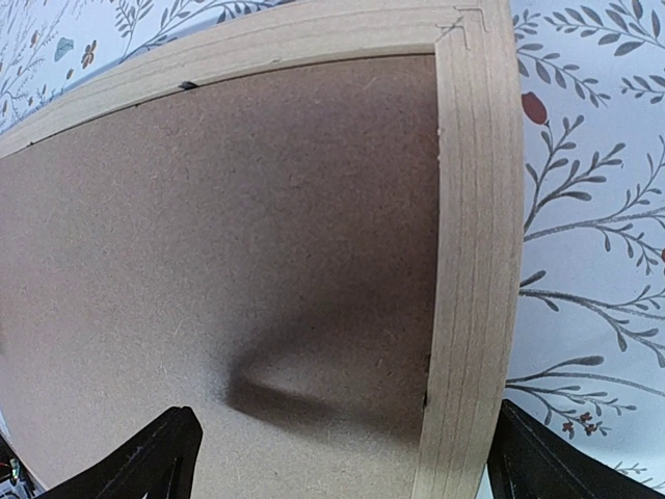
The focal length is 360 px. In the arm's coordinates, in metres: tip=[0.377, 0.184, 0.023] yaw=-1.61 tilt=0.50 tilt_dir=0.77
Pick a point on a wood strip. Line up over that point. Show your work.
Wood strip: at (479, 83)
Where the gripper would land: (342, 424)
Gap right in the image ≈ 0.036 m
Gap up in the image ≈ 0.092 m
Image right, in the arm's axes = (cos(yaw), sin(yaw)) = (cos(-1.61), sin(-1.61)) = (-0.039, -0.999)
Image up, in the arm's axes = (-sin(yaw), cos(yaw)) = (0.999, -0.039)
Move = gap right * image right + gap up * image up = 0.036 * (-0.039, -0.999) + 0.092 * (0.999, -0.039) = (0.091, -0.040) m
Target = tip + move = (0.377, 0.184) + (0.091, -0.040) = (0.468, 0.144) m
Length of the move = sqrt(0.091^2 + (-0.040)^2) = 0.099 m
Already lined up (within 0.02 m)? 0.099 >= 0.02, so no
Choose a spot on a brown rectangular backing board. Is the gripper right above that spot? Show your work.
Brown rectangular backing board: at (220, 246)
Where the gripper would land: (342, 424)
Gap right in the image ≈ -0.037 m
Gap up in the image ≈ 0.053 m
Image right, in the arm's axes = (cos(yaw), sin(yaw)) = (cos(-1.61), sin(-1.61)) = (-0.039, -0.999)
Image up, in the arm's axes = (-sin(yaw), cos(yaw)) = (0.999, -0.039)
Move = gap right * image right + gap up * image up = -0.037 * (-0.039, -0.999) + 0.053 * (0.999, -0.039) = (0.054, 0.035) m
Target = tip + move = (0.377, 0.184) + (0.054, 0.035) = (0.431, 0.219) m
Length of the move = sqrt(0.054^2 + 0.035^2) = 0.064 m
Lined up (within 0.02 m)? 0.064 >= 0.02, so no
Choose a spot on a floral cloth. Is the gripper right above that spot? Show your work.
Floral cloth: at (587, 363)
Where the gripper would land: (342, 424)
Gap right in the image ≈ 0.072 m
Gap up in the image ≈ 0.018 m
Image right, in the arm's axes = (cos(yaw), sin(yaw)) = (cos(-1.61), sin(-1.61)) = (-0.039, -0.999)
Image up, in the arm's axes = (-sin(yaw), cos(yaw)) = (0.999, -0.039)
Move = gap right * image right + gap up * image up = 0.072 * (-0.039, -0.999) + 0.018 * (0.999, -0.039) = (0.015, -0.073) m
Target = tip + move = (0.377, 0.184) + (0.015, -0.073) = (0.392, 0.111) m
Length of the move = sqrt(0.015^2 + (-0.073)^2) = 0.075 m
Lined up (within 0.02 m)? 0.075 >= 0.02, so no
